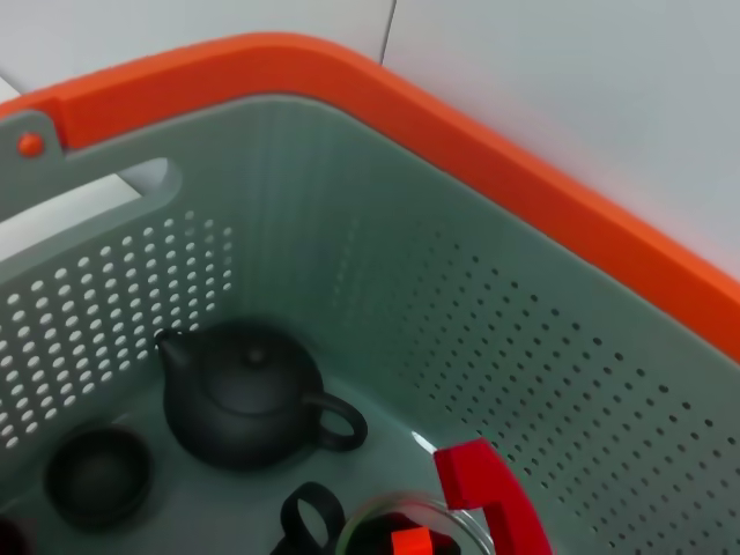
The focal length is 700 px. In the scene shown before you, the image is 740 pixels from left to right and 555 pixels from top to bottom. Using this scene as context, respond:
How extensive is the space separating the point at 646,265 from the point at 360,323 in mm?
166

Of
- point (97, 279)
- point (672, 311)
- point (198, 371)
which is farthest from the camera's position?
point (198, 371)

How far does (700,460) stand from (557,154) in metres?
0.138

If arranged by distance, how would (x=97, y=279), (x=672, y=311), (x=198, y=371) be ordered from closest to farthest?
(x=672, y=311) → (x=97, y=279) → (x=198, y=371)

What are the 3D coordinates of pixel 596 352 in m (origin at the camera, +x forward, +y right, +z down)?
(0.293, 0.091, 0.030)

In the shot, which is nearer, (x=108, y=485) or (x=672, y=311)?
(x=672, y=311)

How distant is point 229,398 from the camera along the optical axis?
1.118 ft

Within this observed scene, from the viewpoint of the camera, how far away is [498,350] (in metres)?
0.329

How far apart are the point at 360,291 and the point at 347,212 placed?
49 millimetres

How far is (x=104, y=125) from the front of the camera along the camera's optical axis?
259 mm

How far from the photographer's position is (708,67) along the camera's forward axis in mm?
233

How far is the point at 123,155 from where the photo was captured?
0.890ft

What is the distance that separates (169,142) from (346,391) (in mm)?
187

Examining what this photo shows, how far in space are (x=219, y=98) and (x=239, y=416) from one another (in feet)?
0.492

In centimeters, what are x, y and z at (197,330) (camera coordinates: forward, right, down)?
(38.4, -9.9, 2.8)

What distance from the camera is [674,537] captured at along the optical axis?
0.319 metres

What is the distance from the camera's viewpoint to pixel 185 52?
0.904ft

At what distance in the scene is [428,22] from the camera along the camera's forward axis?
29.0cm

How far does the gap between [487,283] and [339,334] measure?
0.116 metres

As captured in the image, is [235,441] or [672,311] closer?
[672,311]

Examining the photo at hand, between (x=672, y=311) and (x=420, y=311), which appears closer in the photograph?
(x=672, y=311)

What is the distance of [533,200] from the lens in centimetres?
27.4

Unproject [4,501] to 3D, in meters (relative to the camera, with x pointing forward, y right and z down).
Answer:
(0.332, -0.176, 0.105)
